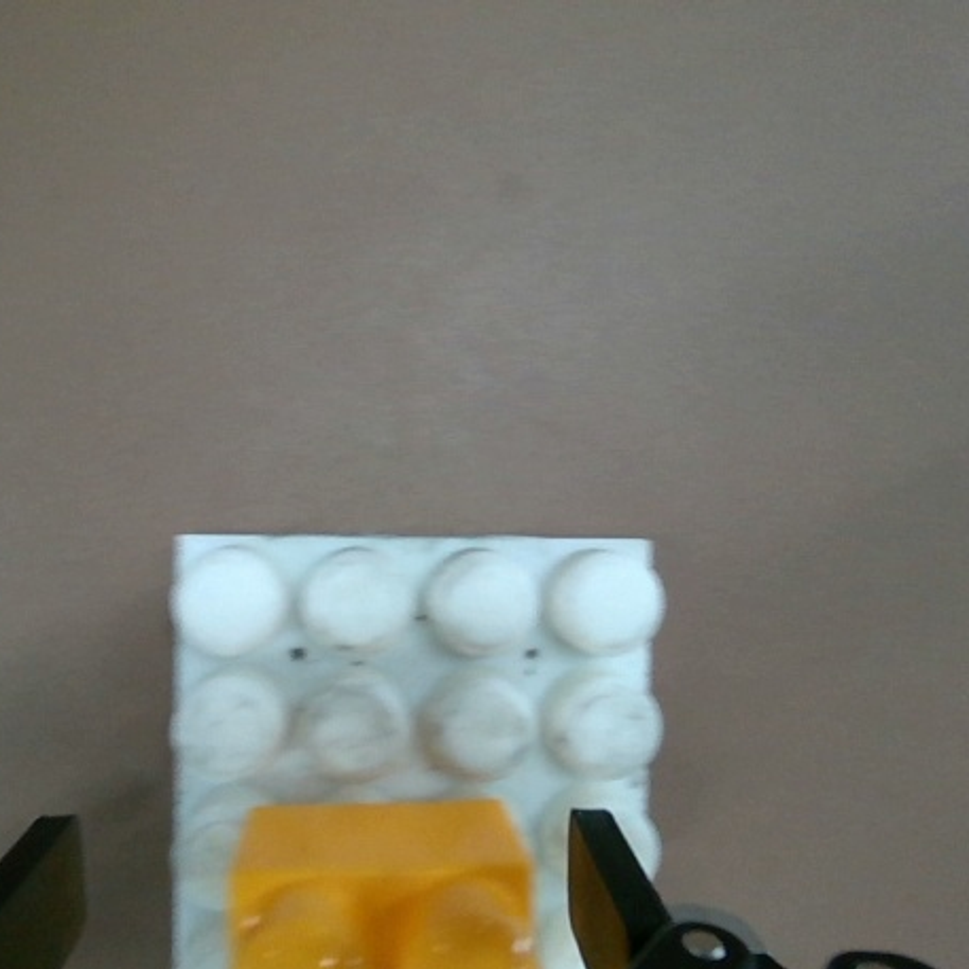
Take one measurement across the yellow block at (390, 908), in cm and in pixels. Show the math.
Real size ~ 6.1 cm
Endpoints: (230, 908), (531, 908)
Apparent size = 531 - 230 = 301 px
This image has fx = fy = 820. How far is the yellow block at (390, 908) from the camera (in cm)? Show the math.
Distance from the camera = focal length * real size / apparent size = 820 * 6.1 / 301 = 16.6 cm
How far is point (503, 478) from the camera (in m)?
0.228
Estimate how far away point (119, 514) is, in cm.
22.3
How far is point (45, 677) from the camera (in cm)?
22.2
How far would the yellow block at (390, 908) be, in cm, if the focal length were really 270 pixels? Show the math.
Distance from the camera = focal length * real size / apparent size = 270 * 6.1 / 301 = 5.5 cm
